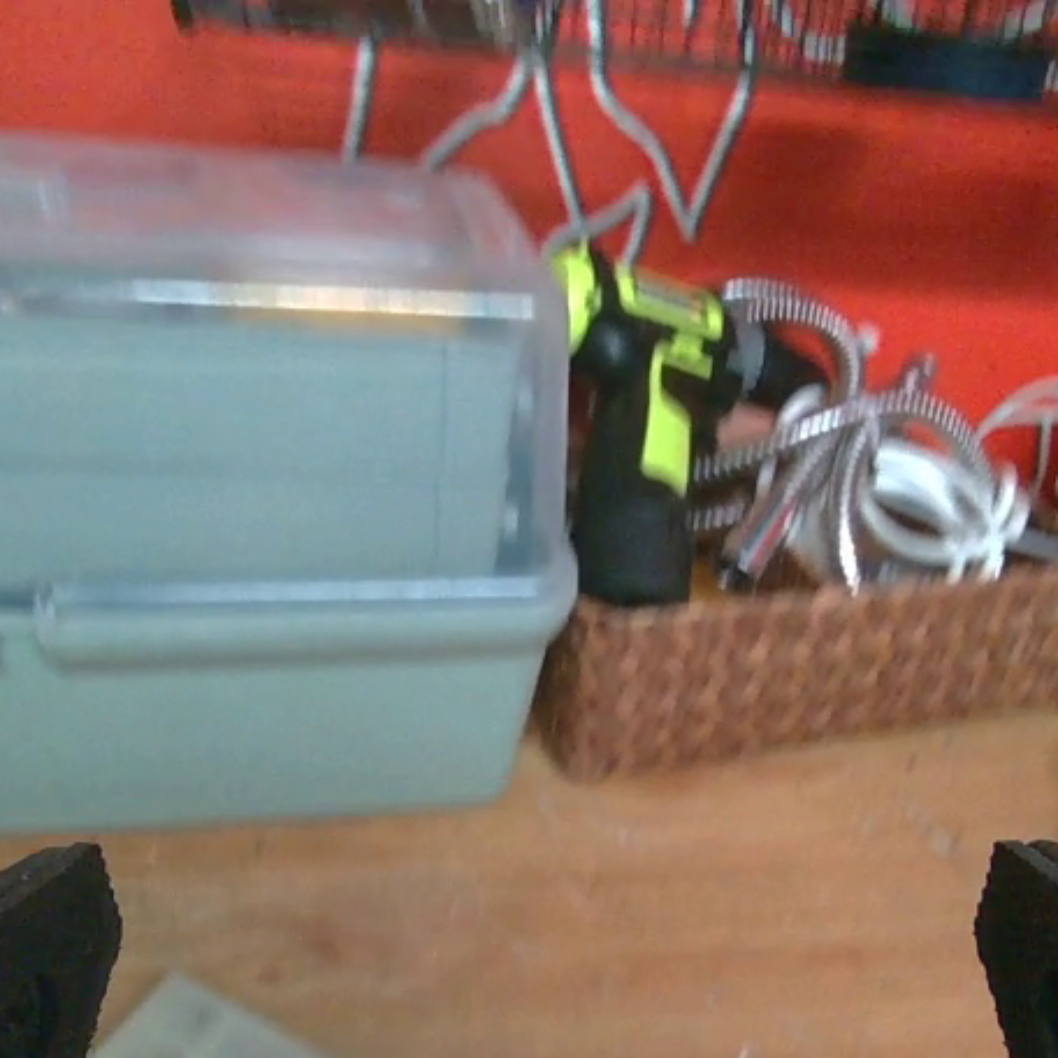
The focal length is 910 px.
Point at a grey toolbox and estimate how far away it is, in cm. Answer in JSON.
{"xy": [175, 439], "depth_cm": 26.2}
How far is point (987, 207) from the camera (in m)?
0.50
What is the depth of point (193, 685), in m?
0.29
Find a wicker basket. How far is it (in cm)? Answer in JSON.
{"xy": [715, 678], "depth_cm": 36.9}
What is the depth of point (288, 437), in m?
0.27
